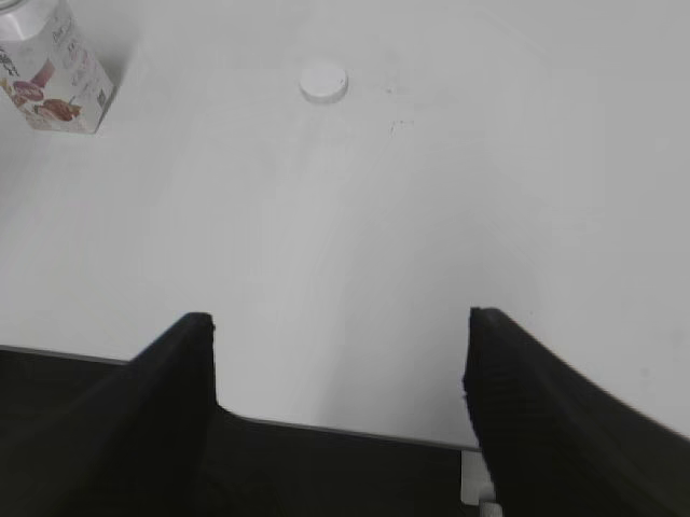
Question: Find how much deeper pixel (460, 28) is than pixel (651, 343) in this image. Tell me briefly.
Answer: Just about 0.13 meters.

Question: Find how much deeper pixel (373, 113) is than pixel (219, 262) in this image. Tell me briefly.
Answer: Just about 0.06 meters.

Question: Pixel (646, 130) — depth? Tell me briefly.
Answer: 0.41 meters, roughly.

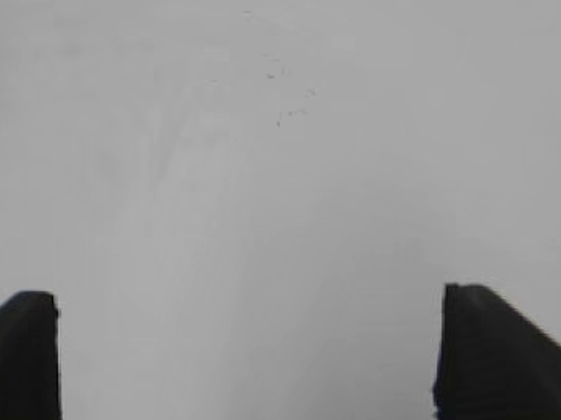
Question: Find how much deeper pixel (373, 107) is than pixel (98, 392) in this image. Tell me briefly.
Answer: Just about 0.10 meters.

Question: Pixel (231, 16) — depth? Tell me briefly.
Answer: 0.51 meters, roughly.

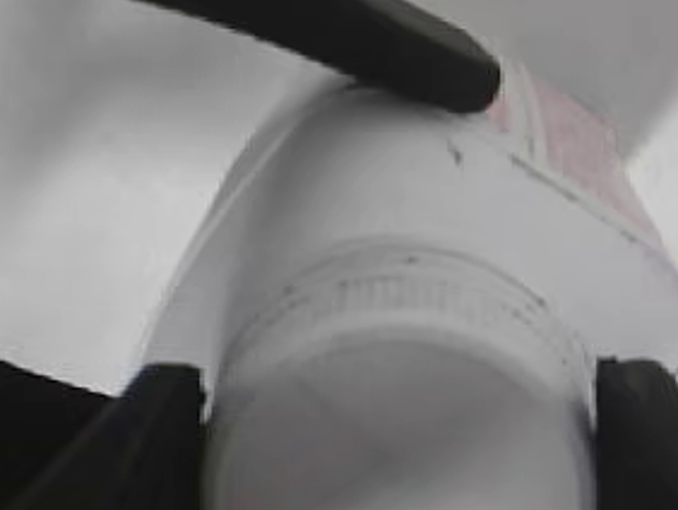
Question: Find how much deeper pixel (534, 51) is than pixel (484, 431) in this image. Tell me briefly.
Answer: Just about 0.11 meters.

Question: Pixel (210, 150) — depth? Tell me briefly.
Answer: 0.23 meters, roughly.

